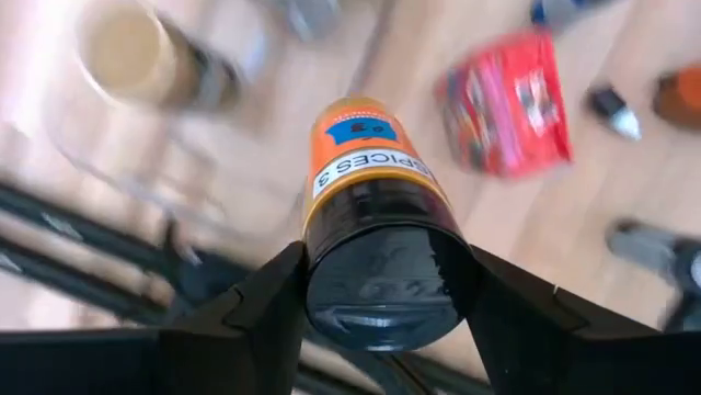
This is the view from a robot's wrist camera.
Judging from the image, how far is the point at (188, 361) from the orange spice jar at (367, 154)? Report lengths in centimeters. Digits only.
7.7
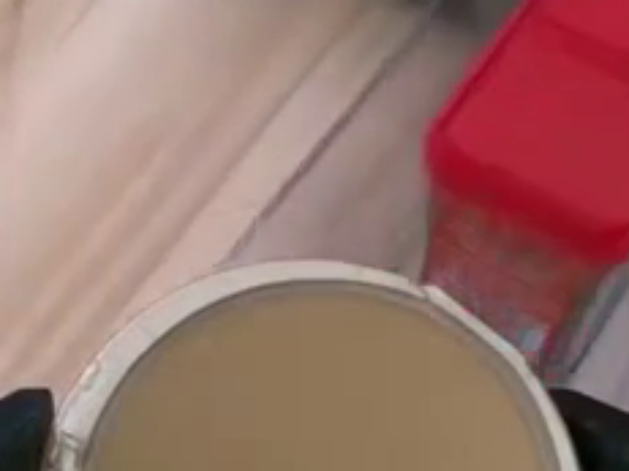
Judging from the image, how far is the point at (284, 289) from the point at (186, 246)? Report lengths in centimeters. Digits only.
17.1
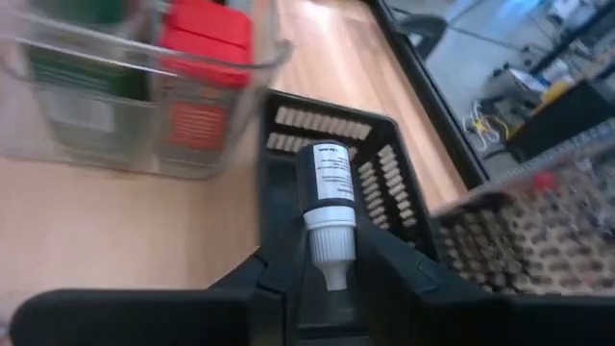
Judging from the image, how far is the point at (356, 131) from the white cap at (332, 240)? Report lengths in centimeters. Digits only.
16.4
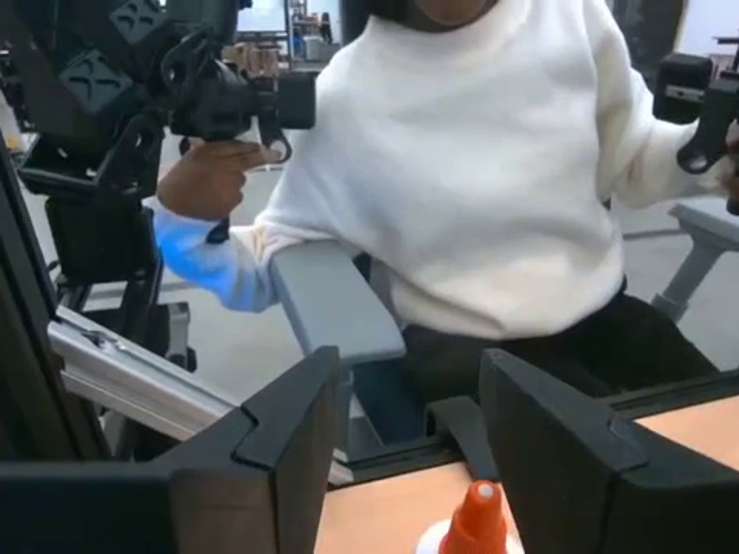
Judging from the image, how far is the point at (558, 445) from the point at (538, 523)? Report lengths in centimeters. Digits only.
1.7
